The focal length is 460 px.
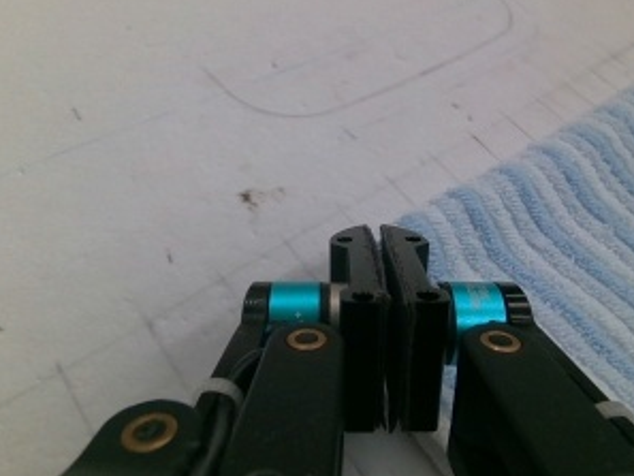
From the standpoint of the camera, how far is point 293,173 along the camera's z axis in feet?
0.452

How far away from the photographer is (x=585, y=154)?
0.164 metres

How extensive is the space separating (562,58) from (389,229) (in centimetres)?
14.9

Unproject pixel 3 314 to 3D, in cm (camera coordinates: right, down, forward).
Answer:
(-7.0, 1.7, 10.3)

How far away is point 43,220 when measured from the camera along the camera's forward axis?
0.383 ft

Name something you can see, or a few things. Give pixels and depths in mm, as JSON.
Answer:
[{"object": "towel", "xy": [626, 225], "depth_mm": 149}]

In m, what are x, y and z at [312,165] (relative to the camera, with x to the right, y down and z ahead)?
(-0.001, -0.022, 0.141)

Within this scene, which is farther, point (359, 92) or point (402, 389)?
point (359, 92)

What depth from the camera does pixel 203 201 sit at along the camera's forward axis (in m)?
0.128

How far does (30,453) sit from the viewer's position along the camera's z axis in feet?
0.295

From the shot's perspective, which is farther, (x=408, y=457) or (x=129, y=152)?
(x=129, y=152)

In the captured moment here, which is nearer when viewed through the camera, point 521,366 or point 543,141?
point 521,366

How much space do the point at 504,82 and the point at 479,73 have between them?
11 millimetres

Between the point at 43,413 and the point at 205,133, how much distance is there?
0.085 meters

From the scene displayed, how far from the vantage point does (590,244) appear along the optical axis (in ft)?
0.464

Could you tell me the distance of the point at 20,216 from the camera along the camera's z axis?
0.382 ft

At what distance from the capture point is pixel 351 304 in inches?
3.06
